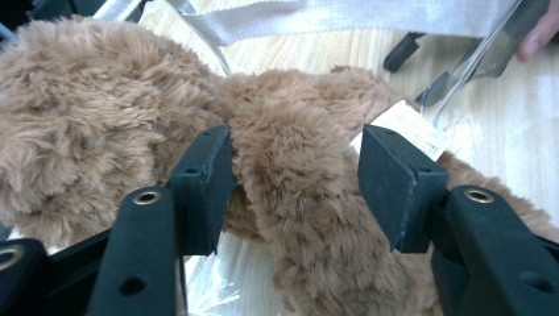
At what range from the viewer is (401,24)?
16.7 centimetres

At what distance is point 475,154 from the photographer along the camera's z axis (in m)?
0.280

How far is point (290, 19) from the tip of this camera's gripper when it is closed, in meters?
0.110

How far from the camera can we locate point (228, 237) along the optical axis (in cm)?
29.2

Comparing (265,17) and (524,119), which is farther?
(524,119)

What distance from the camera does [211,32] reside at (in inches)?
7.15

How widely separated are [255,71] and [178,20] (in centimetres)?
17.9

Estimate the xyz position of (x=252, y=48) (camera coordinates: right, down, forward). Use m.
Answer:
(-0.038, -0.153, 0.395)

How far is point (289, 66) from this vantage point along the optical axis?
1.212 ft

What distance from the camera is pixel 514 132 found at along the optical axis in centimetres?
28.0

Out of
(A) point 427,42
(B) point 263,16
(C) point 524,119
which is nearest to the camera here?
(B) point 263,16

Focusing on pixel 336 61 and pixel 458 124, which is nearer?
pixel 458 124

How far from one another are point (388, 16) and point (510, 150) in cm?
20.7

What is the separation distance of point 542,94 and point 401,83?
5.32 inches

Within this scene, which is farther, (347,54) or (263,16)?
(347,54)

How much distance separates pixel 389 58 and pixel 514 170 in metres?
0.165

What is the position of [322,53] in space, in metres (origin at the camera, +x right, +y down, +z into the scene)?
(0.055, -0.136, 0.369)

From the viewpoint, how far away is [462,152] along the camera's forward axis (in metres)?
0.284

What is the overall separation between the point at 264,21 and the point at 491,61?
8.06 inches

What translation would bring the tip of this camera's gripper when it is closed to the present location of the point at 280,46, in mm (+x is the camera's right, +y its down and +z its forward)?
(-4, -147, 279)

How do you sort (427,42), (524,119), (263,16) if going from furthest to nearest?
(427,42) → (524,119) → (263,16)

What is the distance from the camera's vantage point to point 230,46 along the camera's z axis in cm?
40.2

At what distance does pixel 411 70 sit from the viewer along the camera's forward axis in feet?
1.094

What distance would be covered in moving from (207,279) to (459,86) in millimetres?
318

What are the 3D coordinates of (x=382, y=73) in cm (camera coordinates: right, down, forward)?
(12.3, -10.2, 33.9)
